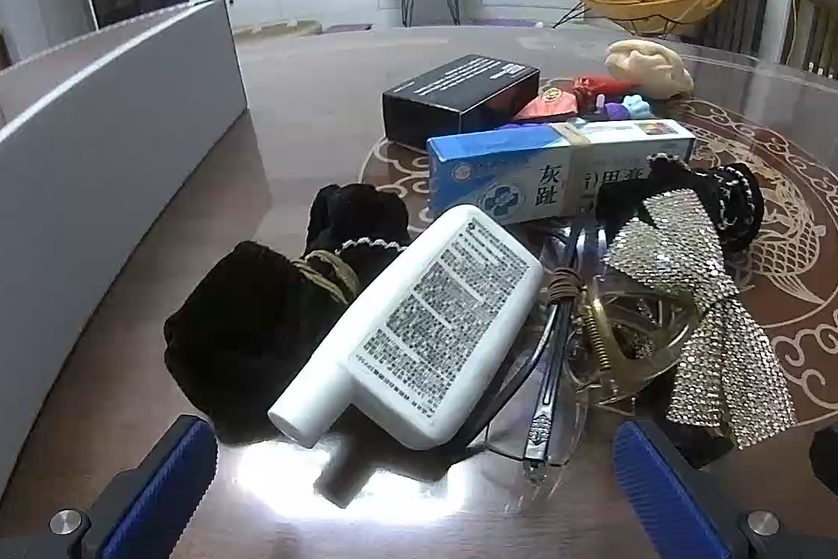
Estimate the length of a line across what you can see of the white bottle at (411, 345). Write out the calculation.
True size ≈ 4.9 cm
Opposite edges: (355, 301), (481, 400)
Size in the image = √((481 - 355)² + (400 - 301)²) = 160 px
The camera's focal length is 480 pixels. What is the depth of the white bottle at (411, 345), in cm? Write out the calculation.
Depth = focal length · true size / size in the image = 480 · 4.9 / 160 = 14.7 cm
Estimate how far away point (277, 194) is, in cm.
26.3
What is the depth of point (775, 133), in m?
0.31
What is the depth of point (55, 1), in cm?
281.4
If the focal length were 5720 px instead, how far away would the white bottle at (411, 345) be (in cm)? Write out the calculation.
Depth = focal length · true size / size in the image = 5720 · 4.9 / 160 = 175.2 cm
